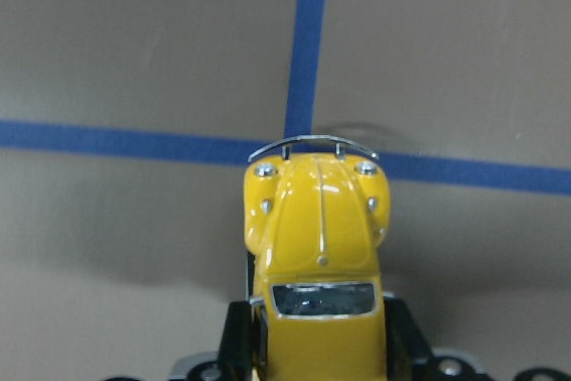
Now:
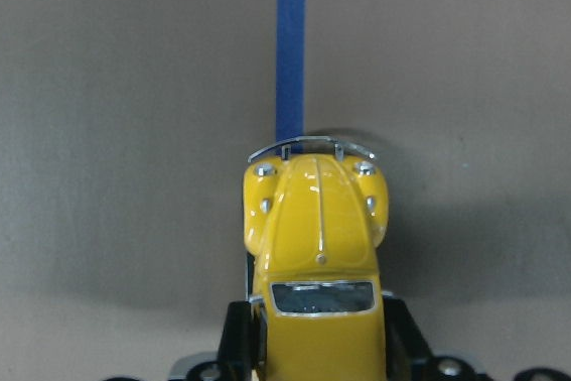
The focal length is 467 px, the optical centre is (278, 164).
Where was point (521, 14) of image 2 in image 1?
[507, 250]
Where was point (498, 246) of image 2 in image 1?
out of view
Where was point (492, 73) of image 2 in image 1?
[476, 301]
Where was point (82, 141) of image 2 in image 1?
[86, 340]
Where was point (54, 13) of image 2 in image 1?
[69, 224]
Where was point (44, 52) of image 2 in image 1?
[57, 259]
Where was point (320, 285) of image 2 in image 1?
moved
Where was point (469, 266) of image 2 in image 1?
out of view
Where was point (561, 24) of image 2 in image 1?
[545, 261]
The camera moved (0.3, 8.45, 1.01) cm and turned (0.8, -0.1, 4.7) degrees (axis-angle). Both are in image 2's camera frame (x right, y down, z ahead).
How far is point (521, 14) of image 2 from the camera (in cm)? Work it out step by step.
Same point in image 1: (507, 250)
Lens distortion: small
Without the rotation = (507, 250) rotated by (-0.8, 0.1, -4.7) degrees = (515, 238)
Disparity in y = 238 - 14 = 224 px
Pixels from centre = 238 - 164 = 74 px
Depth = (focal length · move down - pixels from centre · move ahead) / disparity = (467 · 8.45 - 74 · 1.01) / 224 = (3946.15 - 74.74) / 224 = 3871.41 / 224 = 17.3 cm
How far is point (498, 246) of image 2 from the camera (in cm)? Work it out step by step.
Same point in image 1: out of view, so can't triangulate
Depth by eye ≈ 18.0 cm
